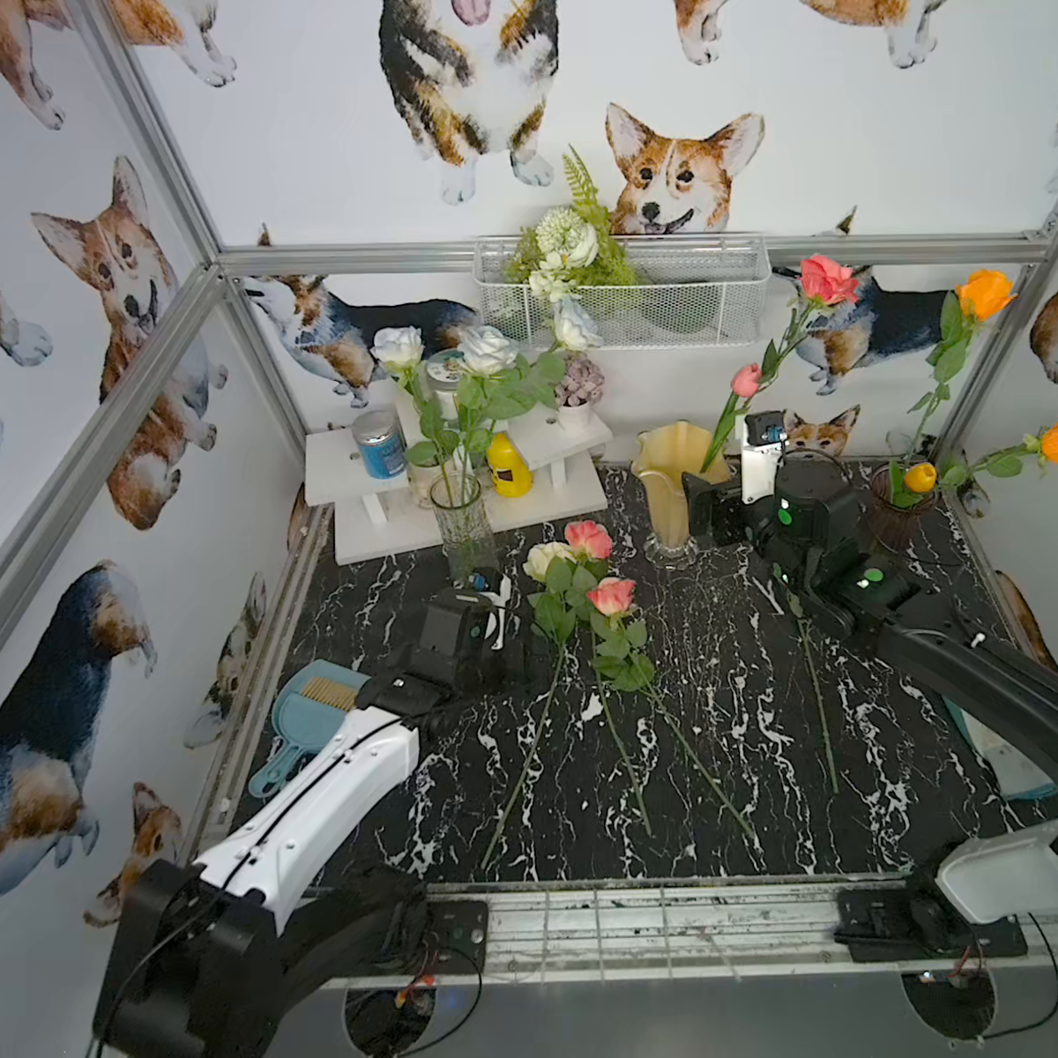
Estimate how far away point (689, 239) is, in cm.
95.0
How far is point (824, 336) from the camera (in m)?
1.088
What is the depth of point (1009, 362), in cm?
108.0
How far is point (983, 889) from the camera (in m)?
0.605
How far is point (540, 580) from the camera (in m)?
1.054
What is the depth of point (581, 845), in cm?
82.3
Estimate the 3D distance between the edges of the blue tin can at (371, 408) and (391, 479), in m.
0.110
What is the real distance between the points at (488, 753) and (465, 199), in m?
0.758
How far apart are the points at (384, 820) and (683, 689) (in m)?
0.432
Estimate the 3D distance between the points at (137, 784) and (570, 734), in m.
0.522
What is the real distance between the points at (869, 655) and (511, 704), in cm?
53.9
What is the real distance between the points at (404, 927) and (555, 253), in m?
0.762
